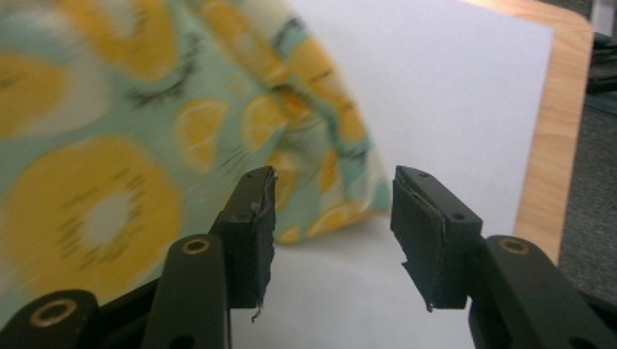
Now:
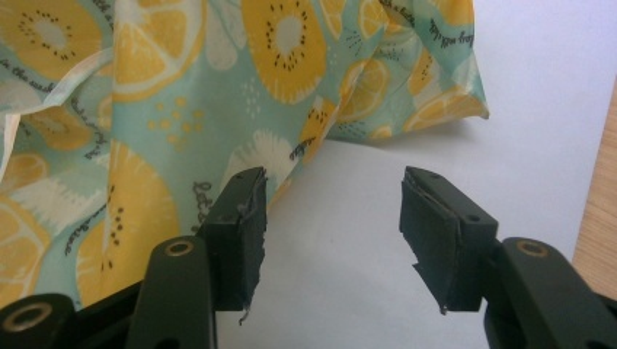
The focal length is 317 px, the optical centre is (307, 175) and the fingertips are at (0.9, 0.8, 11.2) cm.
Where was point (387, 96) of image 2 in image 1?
[297, 191]
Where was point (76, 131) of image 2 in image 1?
out of view
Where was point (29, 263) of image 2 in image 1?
out of view
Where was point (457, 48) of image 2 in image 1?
[351, 163]
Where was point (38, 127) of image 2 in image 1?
out of view
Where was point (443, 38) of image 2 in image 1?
[340, 149]
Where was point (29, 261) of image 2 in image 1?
out of view
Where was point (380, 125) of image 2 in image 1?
[288, 226]
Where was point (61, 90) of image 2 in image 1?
out of view
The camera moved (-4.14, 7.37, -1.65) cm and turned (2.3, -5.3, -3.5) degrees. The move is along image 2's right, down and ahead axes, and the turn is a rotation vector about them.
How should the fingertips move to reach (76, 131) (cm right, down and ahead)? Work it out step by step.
Same point in image 1: out of view, so can't triangulate
Estimated depth ≈ 20.6 cm
Right of the camera ≈ -15.2 cm
Down from the camera ≈ -2.9 cm
Offset = (right, down, depth) - fingertips = (-15.2, -2.9, 20.6) - (0.9, 0.8, 11.2) = (-16.1, -3.7, 9.4) cm
Between the fingers? no
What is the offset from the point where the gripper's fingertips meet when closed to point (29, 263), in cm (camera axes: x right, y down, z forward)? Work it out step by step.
Same point in image 1: out of view, so can't triangulate
Estimated depth ≈ 18.3 cm
Right of the camera ≈ -16.2 cm
Down from the camera ≈ 5.2 cm
Offset = (right, down, depth) - fingertips = (-16.2, 5.2, 18.3) - (0.9, 0.8, 11.2) = (-17.1, 4.4, 7.1) cm
Between the fingers? no
